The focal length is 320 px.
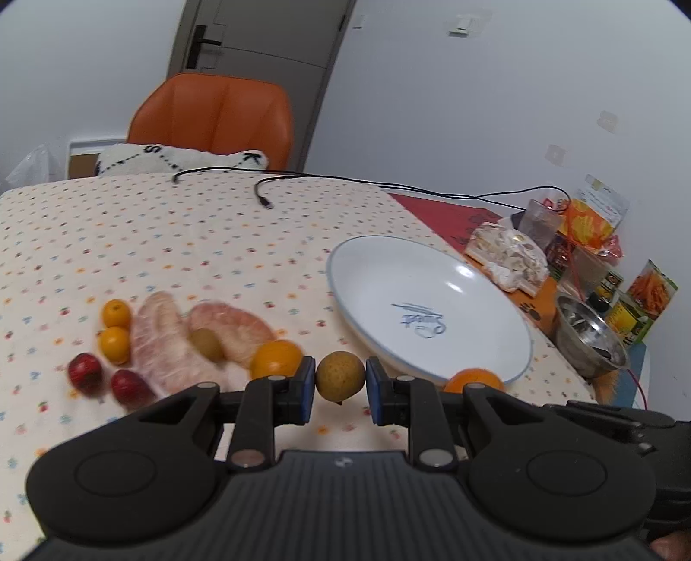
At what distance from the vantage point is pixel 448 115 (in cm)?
100.1

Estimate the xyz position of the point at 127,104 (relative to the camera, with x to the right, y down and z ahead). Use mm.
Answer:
(-1048, -896, 1105)

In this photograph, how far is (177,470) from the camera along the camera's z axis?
51 millimetres

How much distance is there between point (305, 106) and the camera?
162.0cm

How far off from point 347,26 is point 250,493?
6.583 feet

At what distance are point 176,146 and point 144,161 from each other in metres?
0.15

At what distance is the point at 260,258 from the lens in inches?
12.53

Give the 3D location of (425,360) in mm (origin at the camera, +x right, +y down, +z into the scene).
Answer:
(69, 61, 259)

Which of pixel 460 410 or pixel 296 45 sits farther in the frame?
pixel 296 45

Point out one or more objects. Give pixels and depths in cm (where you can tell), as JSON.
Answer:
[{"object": "plate", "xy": [380, 275], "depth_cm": 33.6}, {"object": "small round brown fruit", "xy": [340, 375], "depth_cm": 14.2}, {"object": "greenish fruit", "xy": [206, 343], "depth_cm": 18.6}, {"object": "black cable", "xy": [265, 202]}, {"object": "steel bowl", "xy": [590, 341]}, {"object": "orange chair", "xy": [212, 116], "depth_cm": 77.3}]

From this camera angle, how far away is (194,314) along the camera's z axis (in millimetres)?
213

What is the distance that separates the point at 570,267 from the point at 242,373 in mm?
611

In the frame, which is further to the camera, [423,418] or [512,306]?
[512,306]

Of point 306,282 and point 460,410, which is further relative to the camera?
point 306,282

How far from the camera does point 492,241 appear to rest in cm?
47.1

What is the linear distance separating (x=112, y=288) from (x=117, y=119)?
152.7 cm

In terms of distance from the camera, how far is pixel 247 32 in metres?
1.17

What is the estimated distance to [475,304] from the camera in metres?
0.34
